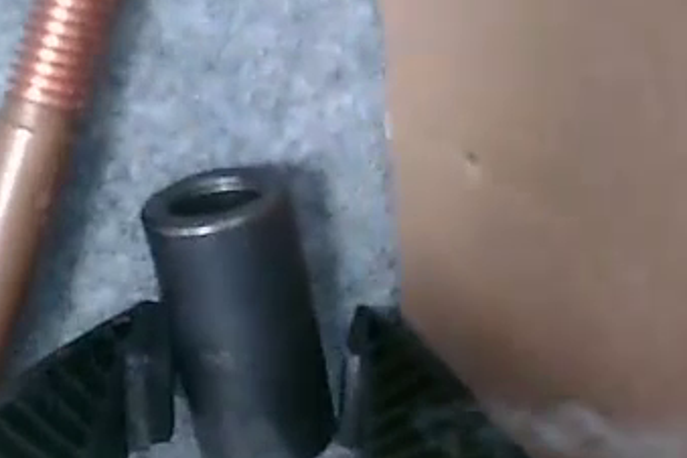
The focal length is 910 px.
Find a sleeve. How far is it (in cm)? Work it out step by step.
Location: (227, 276)
Edge pixels: (171, 337), (315, 306)
Size in the image = √((315 − 171)² + (337 − 306)²) = 147 px
Physical size ≈ 1.7 cm
Depth = focal length × physical size ÷ size in the image = 910 × 1.7 ÷ 147 = 10.5 cm
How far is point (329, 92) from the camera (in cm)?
10.6
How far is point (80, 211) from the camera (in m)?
0.105
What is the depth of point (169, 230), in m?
0.096
